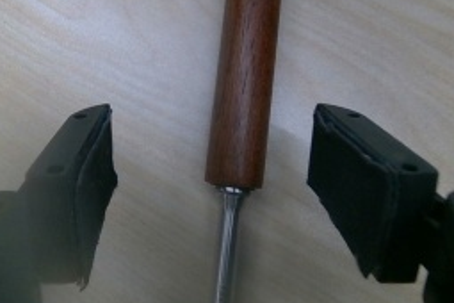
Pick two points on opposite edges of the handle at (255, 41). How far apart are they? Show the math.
Real size ≈ 1.5 cm
Edge pixels: (223, 38), (275, 43)
Apparent size = √((275 − 223)² + (43 − 38)²) = 52 px
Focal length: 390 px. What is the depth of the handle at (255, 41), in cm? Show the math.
Distance from the camera = focal length × real size ÷ apparent size = 390 × 1.5 ÷ 52 = 11.2 cm
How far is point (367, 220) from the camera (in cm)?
7.3
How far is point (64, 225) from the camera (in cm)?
6.7
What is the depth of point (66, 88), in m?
0.13
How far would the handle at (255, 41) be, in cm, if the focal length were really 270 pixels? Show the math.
Distance from the camera = focal length × real size ÷ apparent size = 270 × 1.5 ÷ 52 = 7.8 cm
